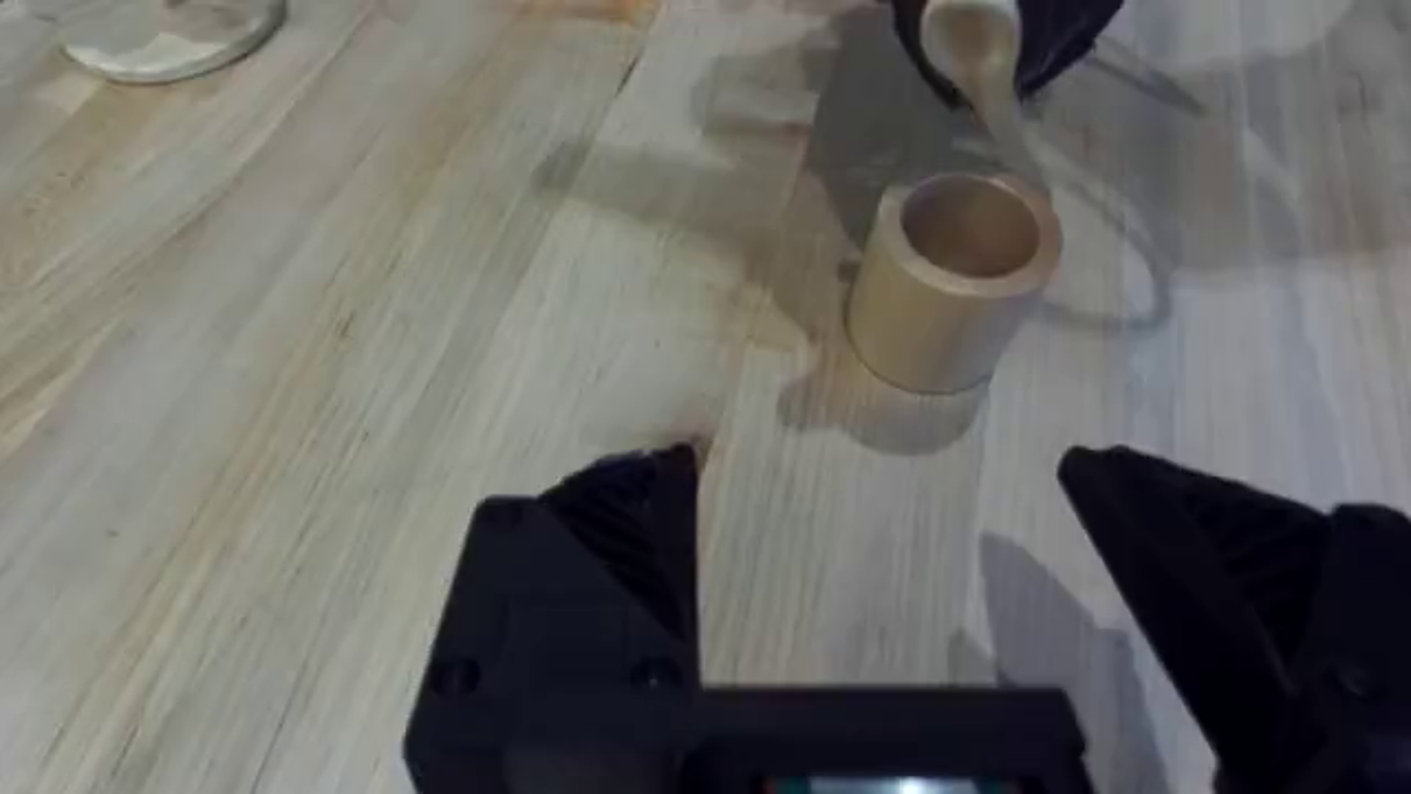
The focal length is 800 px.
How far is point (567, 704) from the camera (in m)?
0.111
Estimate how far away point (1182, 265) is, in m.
0.324
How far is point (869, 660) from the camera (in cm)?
24.3
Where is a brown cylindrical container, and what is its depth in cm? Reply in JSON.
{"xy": [966, 234], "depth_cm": 28.5}
